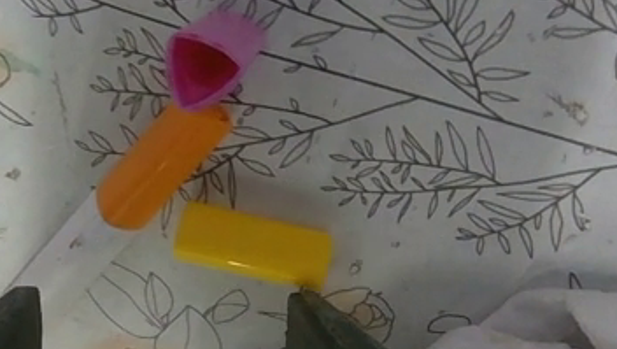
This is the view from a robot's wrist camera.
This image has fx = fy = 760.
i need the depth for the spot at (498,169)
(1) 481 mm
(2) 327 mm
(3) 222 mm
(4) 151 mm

4

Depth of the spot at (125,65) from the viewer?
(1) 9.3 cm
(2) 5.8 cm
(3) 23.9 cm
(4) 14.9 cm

4

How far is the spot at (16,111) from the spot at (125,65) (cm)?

2.6 cm

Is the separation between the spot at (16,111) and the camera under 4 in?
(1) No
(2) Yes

1

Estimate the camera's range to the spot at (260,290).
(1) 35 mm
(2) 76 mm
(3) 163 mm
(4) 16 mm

3

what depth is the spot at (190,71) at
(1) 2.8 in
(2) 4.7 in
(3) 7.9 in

2

